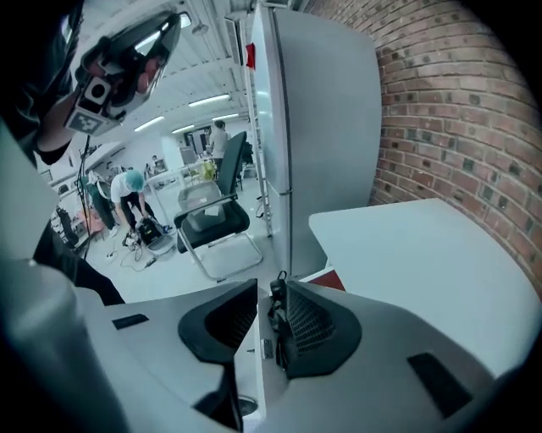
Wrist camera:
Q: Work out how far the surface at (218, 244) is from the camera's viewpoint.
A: 1.31m or so.
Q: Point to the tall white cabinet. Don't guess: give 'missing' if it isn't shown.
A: (322, 109)
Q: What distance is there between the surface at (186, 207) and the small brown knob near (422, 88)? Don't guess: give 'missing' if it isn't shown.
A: missing
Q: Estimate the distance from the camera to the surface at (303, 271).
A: Somewhere near 0.91m.
